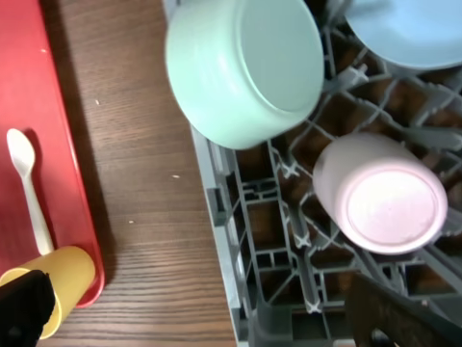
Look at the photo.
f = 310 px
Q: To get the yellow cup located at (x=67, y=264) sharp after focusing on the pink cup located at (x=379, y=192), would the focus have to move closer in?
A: no
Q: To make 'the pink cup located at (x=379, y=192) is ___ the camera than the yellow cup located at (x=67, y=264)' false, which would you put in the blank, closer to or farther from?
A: farther from
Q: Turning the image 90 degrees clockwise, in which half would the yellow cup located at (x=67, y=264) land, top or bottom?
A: top
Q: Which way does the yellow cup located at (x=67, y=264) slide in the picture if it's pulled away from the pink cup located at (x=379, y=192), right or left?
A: left
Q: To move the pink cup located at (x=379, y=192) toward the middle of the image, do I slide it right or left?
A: left
